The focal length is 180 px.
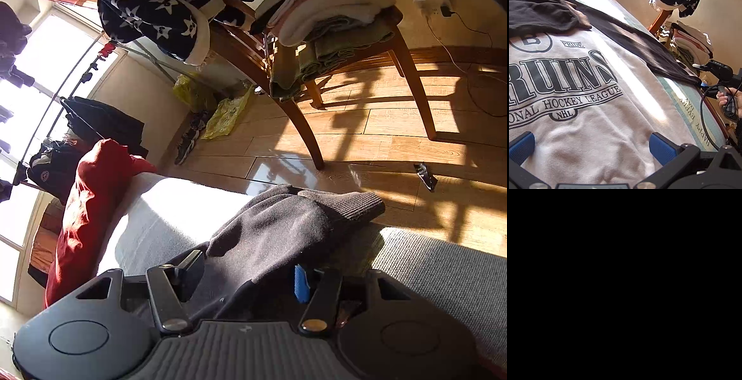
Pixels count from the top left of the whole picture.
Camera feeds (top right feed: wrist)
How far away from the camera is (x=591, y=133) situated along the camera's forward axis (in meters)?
0.179

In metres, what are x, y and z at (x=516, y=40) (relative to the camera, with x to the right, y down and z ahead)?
(-0.129, -0.065, 0.186)

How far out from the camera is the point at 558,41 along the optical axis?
233 millimetres

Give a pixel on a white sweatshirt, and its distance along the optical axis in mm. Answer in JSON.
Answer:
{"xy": [520, 82], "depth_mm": 158}

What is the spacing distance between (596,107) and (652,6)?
1.286 meters

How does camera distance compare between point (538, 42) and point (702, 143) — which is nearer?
point (538, 42)

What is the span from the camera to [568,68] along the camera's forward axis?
21.4cm

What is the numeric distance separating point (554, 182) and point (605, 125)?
8.9 cm

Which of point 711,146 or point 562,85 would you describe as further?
point 711,146

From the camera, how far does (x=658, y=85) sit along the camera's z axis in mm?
326

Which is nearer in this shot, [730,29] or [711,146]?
[711,146]

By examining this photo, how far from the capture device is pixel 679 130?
29.7 centimetres

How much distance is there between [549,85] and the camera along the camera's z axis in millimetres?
176

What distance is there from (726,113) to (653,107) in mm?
276

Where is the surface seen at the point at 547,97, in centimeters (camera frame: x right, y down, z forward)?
(-7.5, 0.3, 16.6)

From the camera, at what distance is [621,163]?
0.176m

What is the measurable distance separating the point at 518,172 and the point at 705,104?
53.1 cm

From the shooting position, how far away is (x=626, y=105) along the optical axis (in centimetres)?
23.1
